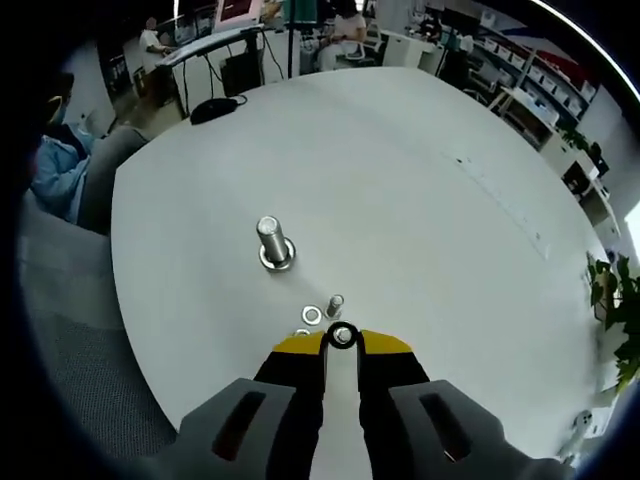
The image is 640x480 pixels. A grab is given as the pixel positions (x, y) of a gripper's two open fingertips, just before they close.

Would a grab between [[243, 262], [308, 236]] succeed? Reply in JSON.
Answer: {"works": true}

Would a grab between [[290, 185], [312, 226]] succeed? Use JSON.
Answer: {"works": false, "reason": "misses"}

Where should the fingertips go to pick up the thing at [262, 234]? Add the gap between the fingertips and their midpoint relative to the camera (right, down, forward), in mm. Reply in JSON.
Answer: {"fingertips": [[253, 253], [295, 236]], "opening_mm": 41, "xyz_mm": [-56, 6, 180]}

